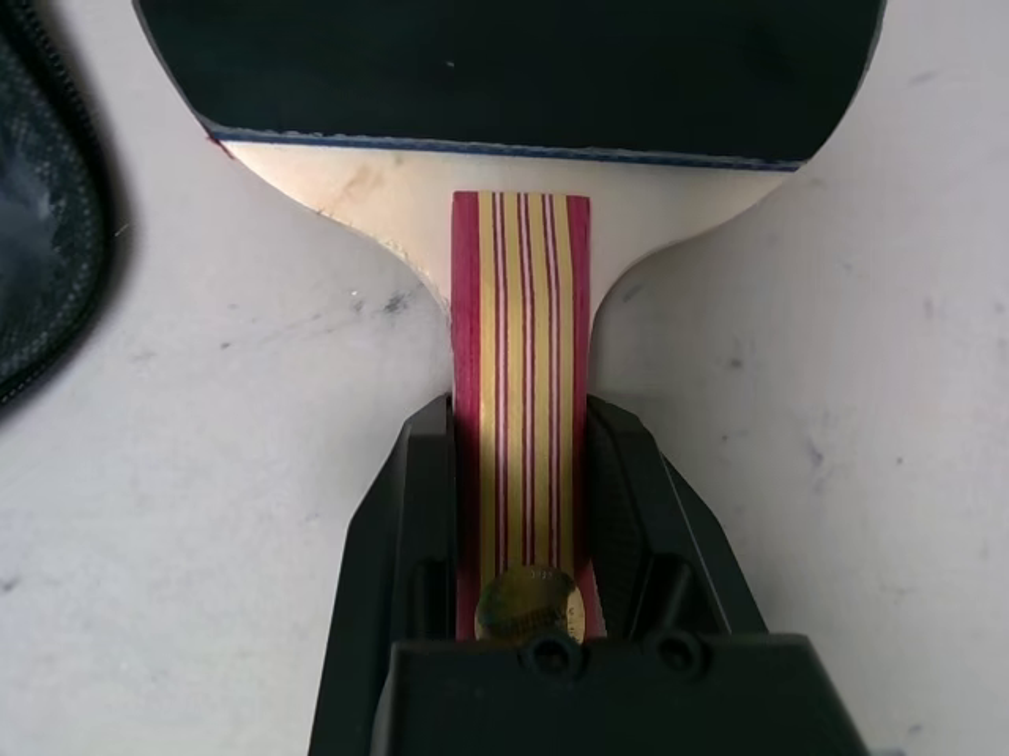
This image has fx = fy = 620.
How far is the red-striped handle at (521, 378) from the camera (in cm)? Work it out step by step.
True size ≈ 7.0 cm
Opposite edges: (519, 193), (525, 565)
Apparent size = √((525 - 519)² + (565 - 193)²) = 372 px
Distance from the camera = focal length × true size / apparent size = 620 × 7.0 / 372 = 11.7 cm
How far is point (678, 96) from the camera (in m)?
0.129
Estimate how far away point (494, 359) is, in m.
0.114
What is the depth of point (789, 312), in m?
0.156
